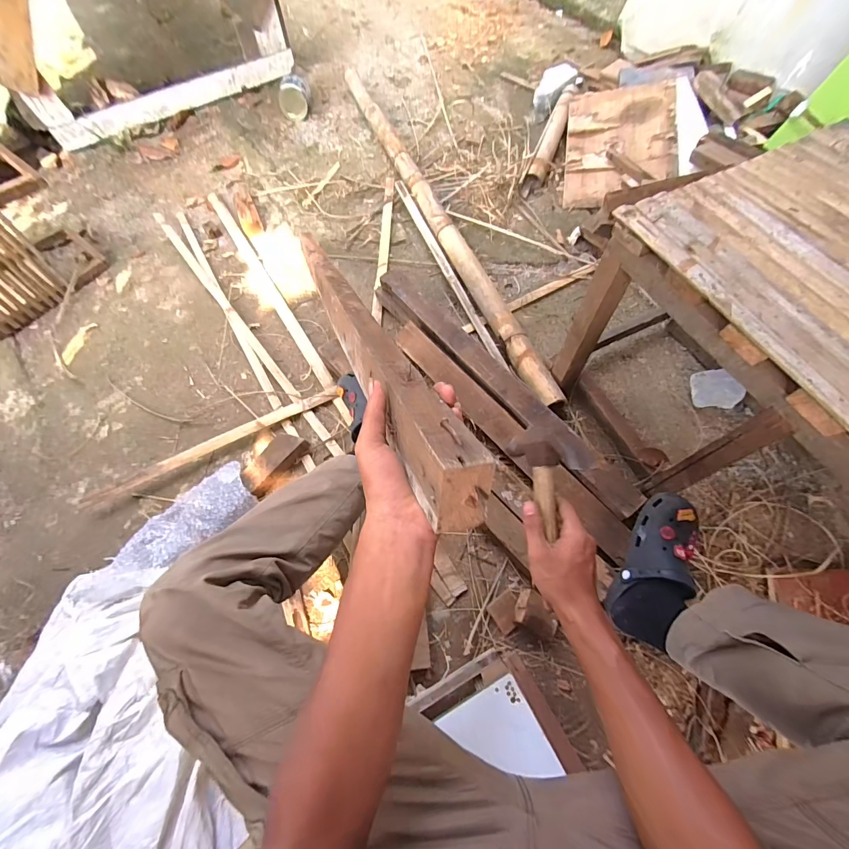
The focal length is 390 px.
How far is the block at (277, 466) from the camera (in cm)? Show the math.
Edge pixels: (247, 489), (299, 436)
True size ≈ 16.5 cm
Apparent size = √((299 - 247)² + (489 - 436)²) = 74 px
Depth = focal length · true size / apparent size = 390 · 16.5 / 74 = 87.0 cm
